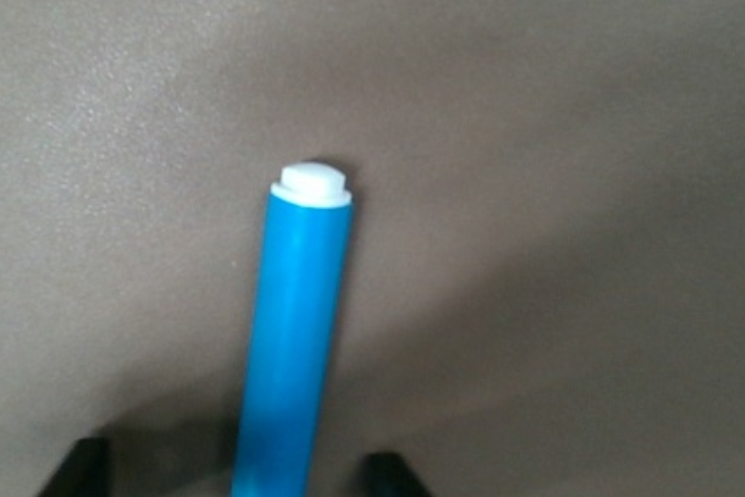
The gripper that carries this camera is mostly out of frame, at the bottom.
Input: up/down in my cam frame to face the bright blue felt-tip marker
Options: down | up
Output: up
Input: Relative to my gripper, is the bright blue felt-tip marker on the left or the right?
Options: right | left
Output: right
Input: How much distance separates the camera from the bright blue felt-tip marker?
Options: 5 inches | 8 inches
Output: 5 inches
